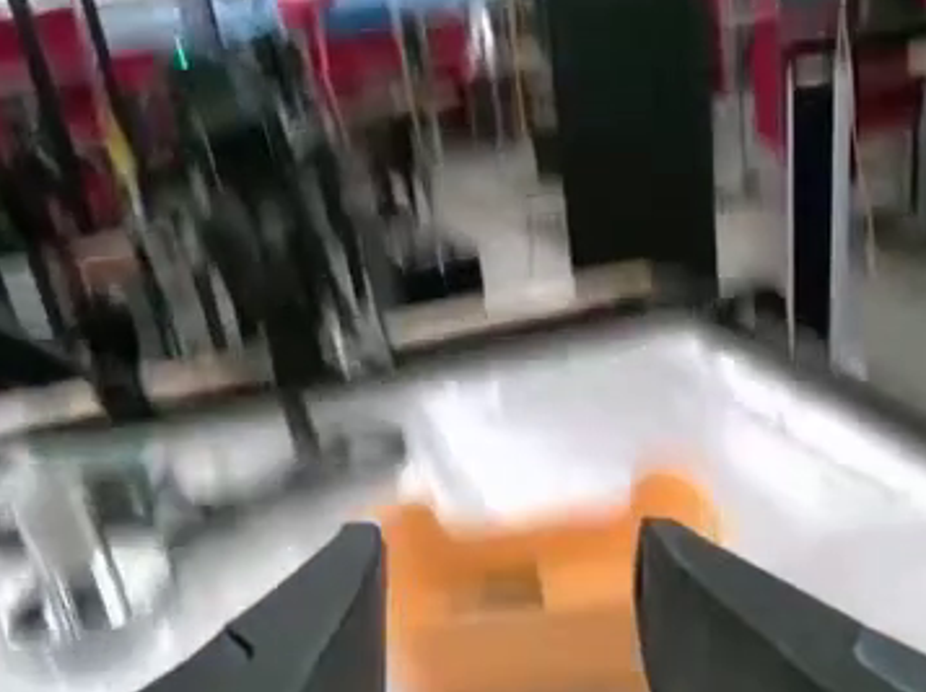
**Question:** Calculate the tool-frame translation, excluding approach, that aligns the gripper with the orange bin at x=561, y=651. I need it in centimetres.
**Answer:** Right by 3.9 cm, down by 14.6 cm.

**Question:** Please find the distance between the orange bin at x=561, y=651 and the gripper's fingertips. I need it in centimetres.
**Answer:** Approx. 24.6 cm.

